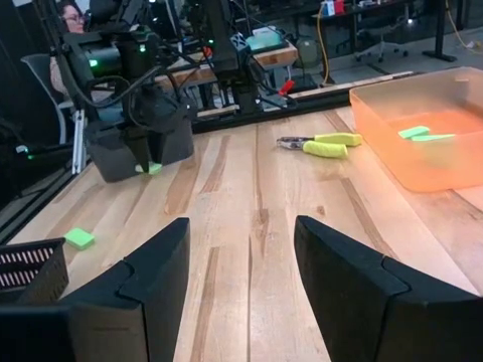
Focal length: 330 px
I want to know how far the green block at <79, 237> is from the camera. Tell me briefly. 43.3 cm from the camera.
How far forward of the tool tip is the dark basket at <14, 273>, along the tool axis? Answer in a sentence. It's 21.2 cm.
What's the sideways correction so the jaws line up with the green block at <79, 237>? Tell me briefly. Looks like 19.4 cm left.
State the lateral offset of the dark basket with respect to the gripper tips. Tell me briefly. 24.1 cm left, approximately.
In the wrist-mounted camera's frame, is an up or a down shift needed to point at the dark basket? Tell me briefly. Looks like down.
